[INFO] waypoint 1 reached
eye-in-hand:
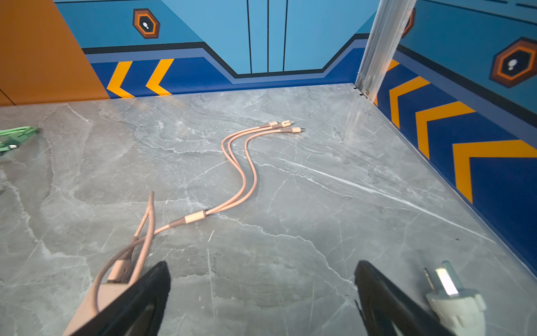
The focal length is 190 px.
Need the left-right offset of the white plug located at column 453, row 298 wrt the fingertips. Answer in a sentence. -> Compared with the fingertips, the white plug located at column 453, row 298 sits off to the side by 5.3 in to the right.
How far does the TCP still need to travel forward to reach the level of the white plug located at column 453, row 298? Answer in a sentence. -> The forward distance from the fingertips along the gripper's pointing direction to the white plug located at column 453, row 298 is 0.7 in.
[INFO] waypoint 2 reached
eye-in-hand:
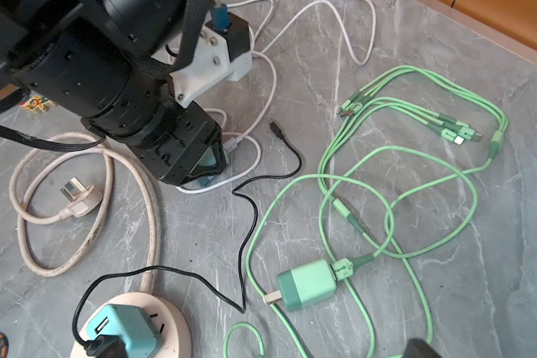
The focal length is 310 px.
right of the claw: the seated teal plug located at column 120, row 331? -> no
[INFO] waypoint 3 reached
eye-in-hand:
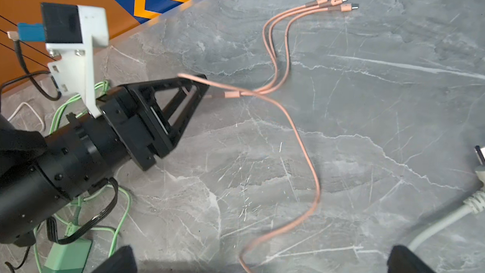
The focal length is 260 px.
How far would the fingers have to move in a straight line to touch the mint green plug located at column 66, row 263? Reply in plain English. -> Distance from the fingertips to the mint green plug located at column 66, row 263: 14.8 in.
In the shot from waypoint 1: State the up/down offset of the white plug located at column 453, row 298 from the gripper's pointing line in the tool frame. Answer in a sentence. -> The gripper's vertical error to the white plug located at column 453, row 298, expressed in its own frame, is 2.0 in down.
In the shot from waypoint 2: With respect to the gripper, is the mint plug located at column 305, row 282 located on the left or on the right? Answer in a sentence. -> Relative to my fingers, the mint plug located at column 305, row 282 is on my right.
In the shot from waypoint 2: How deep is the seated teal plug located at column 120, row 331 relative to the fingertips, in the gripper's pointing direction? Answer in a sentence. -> Looking down the gripper's axis, the fingertips are behind the seated teal plug located at column 120, row 331 by 3.7 in.
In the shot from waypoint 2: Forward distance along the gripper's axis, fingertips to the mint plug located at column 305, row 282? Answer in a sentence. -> Measured along the approach axis, the fingertips are short of the mint plug located at column 305, row 282 by 5.2 in.
